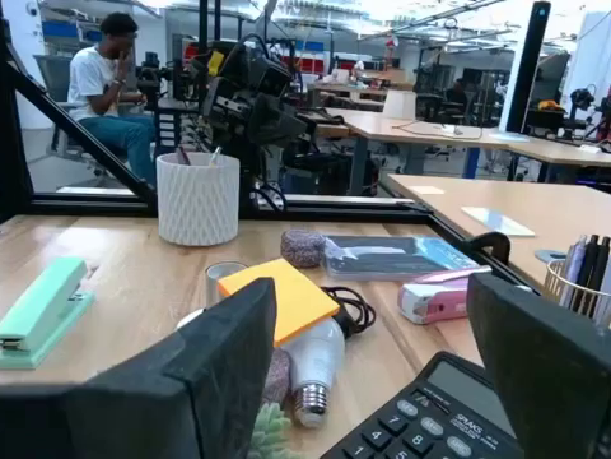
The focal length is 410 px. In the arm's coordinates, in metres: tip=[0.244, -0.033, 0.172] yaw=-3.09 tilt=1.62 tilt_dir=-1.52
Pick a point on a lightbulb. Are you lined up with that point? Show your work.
Lightbulb: at (313, 365)
Spot straight below the gripper: below the image
Error right in the image ~ -0.008 m
Error up in the image ~ 0.173 m
Image right, in the arm's axes = (cos(yaw), sin(yaw)) = (cos(-3.09), sin(-3.09)) = (-0.999, -0.052)
Image up, in the arm's axes = (-sin(yaw), cos(yaw)) = (0.052, -0.999)
Move = error right * image right + error up * image up = -0.008 * (-0.999, -0.052) + 0.173 * (0.052, -0.999) = (0.017, -0.172) m
Target = tip + move = (0.244, -0.033) + (0.017, -0.172) = (0.261, -0.205) m
Length of the move = sqrt(0.017**2 + (-0.172)**2) = 0.173 m
Lined up (within 0.02 m)? 0.173 >= 0.02, so no
